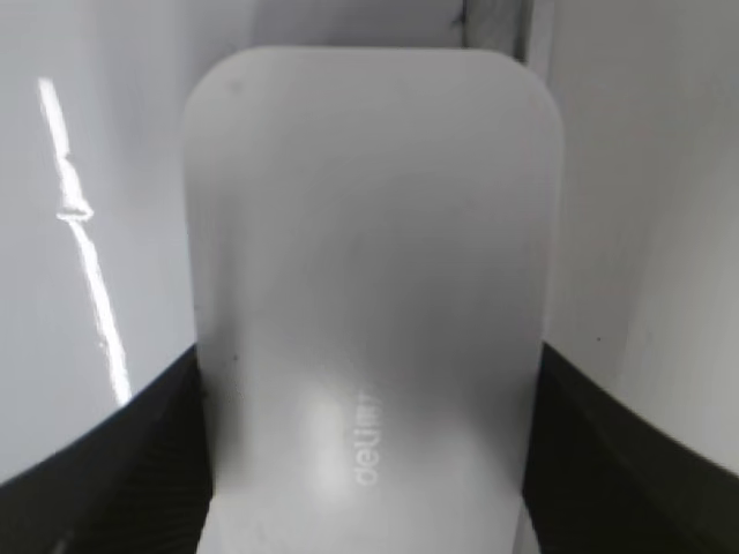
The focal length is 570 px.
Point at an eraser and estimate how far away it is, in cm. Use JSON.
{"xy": [370, 266], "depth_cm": 9.7}
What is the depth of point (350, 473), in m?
0.108
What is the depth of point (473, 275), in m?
0.098
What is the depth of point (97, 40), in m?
0.126
